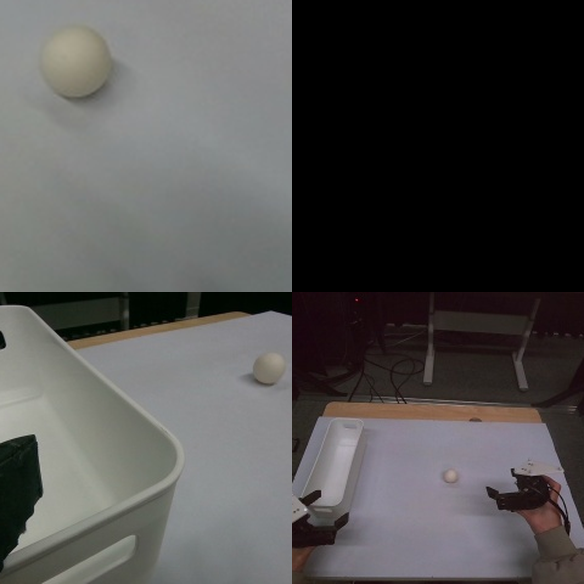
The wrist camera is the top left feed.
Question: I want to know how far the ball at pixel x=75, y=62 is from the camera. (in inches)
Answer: 9.1 in

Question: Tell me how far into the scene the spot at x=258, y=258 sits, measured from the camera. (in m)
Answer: 0.213 m

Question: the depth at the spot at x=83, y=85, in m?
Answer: 0.236 m

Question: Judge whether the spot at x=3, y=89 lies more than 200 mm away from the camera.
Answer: Yes

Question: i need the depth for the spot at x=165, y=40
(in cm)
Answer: 28.7 cm

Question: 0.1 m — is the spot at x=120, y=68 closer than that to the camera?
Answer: No

